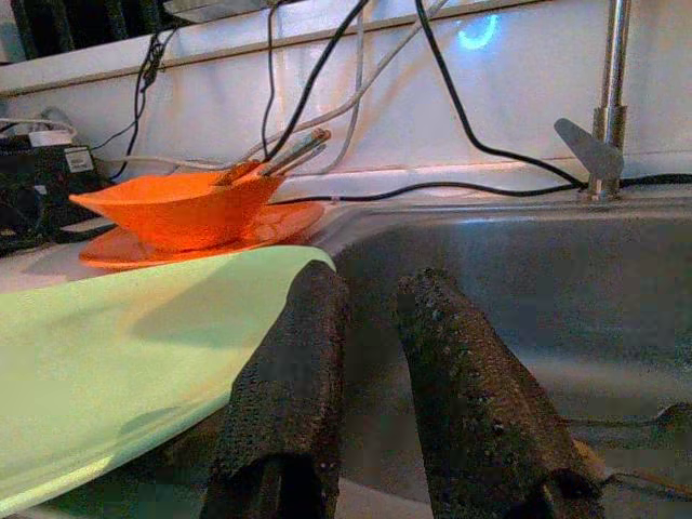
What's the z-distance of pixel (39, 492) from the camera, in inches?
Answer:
Approximately 4.0in.
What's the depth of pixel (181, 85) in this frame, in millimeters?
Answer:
It's about 603mm away.
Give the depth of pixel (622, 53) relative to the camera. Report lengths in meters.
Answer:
Roughly 0.399m from the viewpoint.
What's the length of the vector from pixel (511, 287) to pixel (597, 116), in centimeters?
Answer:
Close to 18.7cm.
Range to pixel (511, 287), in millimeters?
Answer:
442mm or so.
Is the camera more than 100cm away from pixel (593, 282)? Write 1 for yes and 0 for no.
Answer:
0
